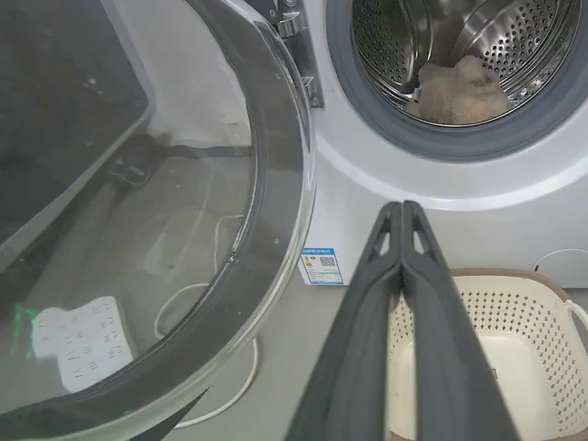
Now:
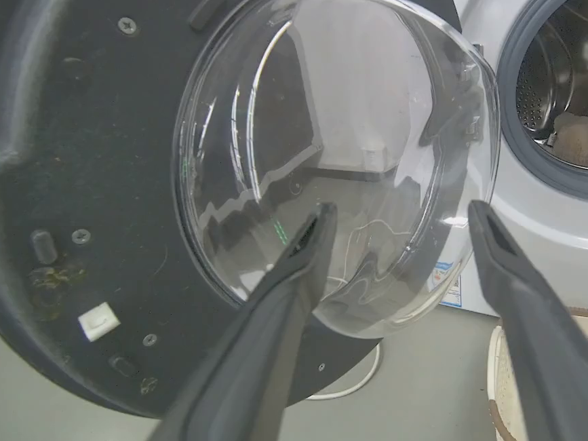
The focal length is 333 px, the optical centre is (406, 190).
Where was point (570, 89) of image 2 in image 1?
[429, 36]
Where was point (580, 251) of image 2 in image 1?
[445, 212]
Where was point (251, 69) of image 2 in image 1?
out of view
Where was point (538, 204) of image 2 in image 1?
[398, 170]
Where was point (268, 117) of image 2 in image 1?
out of view
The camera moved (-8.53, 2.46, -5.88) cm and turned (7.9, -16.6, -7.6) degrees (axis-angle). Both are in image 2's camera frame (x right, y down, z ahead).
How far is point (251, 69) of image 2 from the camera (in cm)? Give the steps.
In image 1: out of view, so can't triangulate
Estimated depth ≈ 20.3 cm
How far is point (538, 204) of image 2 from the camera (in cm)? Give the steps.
In image 1: (398, 170)
Lens distortion: small
Without the rotation = (398, 170) rotated by (-7.9, 16.6, 7.6) degrees = (496, 222)
Disparity in x = 496 - 538 = -42 px
Pixels from centre = 496 - 406 = 90 px
Depth = (focal length · move right - pixels from centre · move ahead) / disparity = (333 · (-8.53) - 90 · (-5.88)) / (-42) = (-2840.49 - (-529.2)) / (-42) = -2311.29 / (-42) = 55.0 cm
